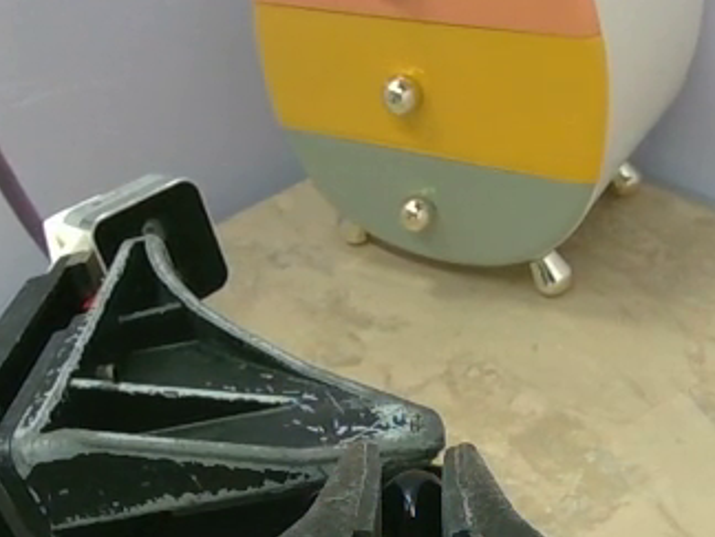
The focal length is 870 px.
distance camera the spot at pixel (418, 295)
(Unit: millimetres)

572

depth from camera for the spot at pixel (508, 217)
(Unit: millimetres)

514

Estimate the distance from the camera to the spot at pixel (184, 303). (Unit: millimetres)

218

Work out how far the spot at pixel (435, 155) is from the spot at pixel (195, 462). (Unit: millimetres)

374

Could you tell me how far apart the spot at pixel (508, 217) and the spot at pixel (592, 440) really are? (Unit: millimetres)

143

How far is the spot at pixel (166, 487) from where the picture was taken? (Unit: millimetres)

168

